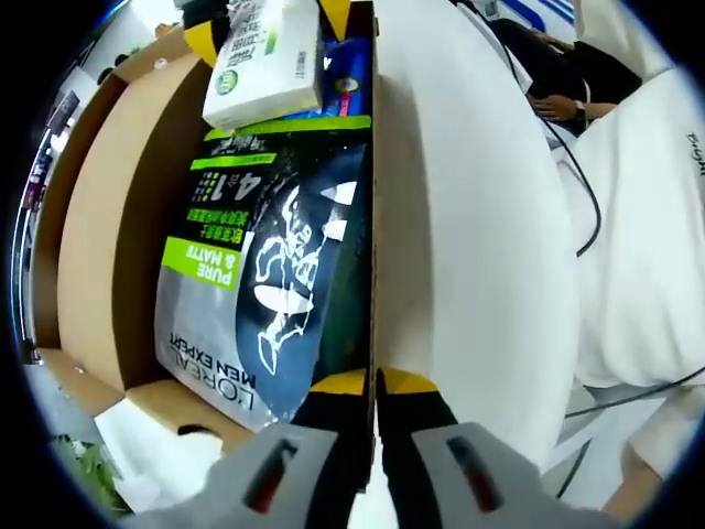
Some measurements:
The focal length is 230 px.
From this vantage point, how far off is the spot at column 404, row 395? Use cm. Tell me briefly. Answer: It's roughly 7.9 cm from the lens.
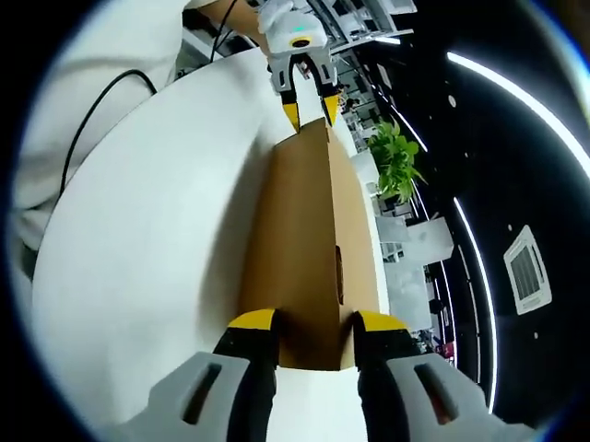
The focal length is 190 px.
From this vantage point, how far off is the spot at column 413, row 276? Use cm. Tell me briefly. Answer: It's roughly 105.8 cm from the lens.
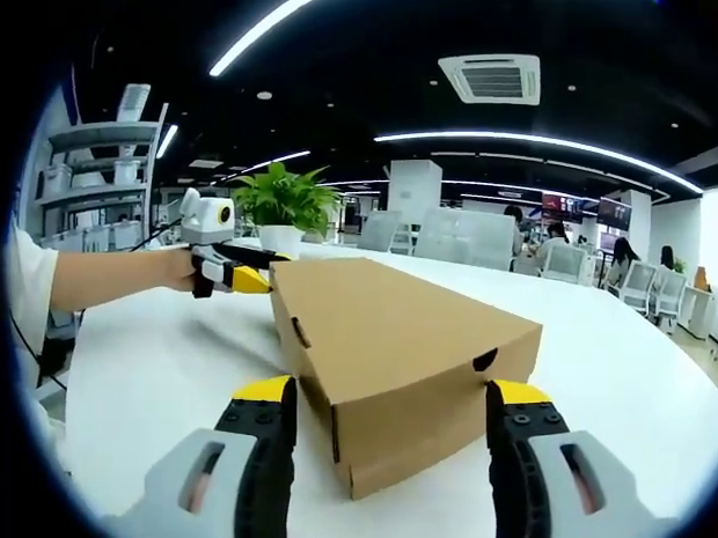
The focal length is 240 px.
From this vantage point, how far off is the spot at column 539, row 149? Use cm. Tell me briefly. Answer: It's roughly 315.9 cm from the lens.
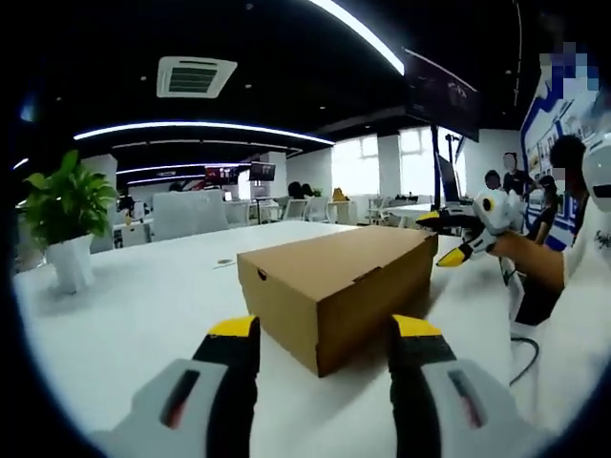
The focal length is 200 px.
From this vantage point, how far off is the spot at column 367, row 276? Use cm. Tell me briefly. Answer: It's roughly 17.0 cm from the lens.
